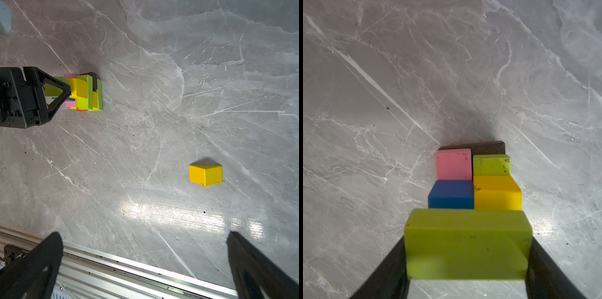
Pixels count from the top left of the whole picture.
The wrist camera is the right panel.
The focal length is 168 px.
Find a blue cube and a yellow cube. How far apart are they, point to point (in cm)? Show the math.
Blue cube: at (451, 193), depth ≈ 11.0 cm
Yellow cube: at (495, 192), depth ≈ 10.5 cm
Offset in the image plane ≈ 2.8 cm
Depth offset = 11.0 − 10.5 = 0.5 cm
Straight-line distance = √(offset in the image plane² + depth offset²) = √(2.8² + 0.5²) = 2.8 cm
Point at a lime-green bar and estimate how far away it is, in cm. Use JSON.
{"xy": [467, 244], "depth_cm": 7.9}
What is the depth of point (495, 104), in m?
0.171
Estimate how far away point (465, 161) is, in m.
0.133
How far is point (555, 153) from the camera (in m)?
0.178
